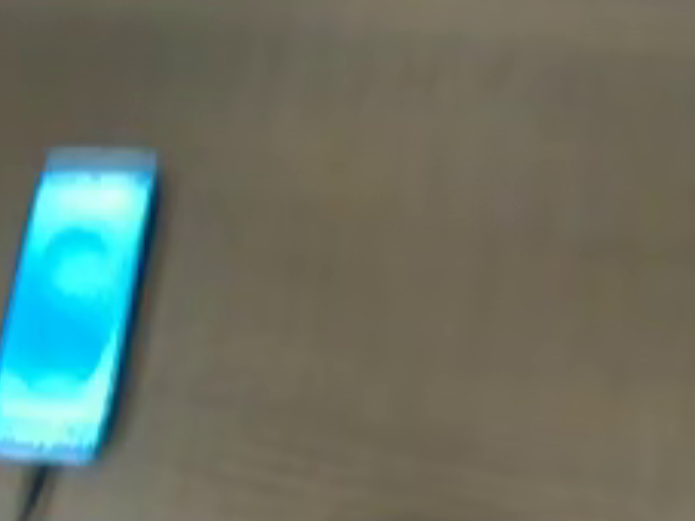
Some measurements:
What is the true 3D distance from the spot at (616, 111) to the spot at (267, 347)?
(A) 23.0 centimeters
(B) 14.2 centimeters
A
Pick the farther one: the spot at (53, 442) or the spot at (665, 494).
(A) the spot at (665, 494)
(B) the spot at (53, 442)
B
How far is the spot at (546, 148) from the spot at (127, 203)?
(A) 51.1 centimeters
(B) 24.0 centimeters
B
If I'm looking through this camera, how far away is the spot at (546, 148)?
(A) 54.0 centimeters
(B) 75.9 centimeters
A
How far is the spot at (267, 347) from me, looking through this camera?
(A) 25.5 centimeters
(B) 55.2 centimeters
(C) 37.5 centimeters
(D) 17.3 centimeters
B
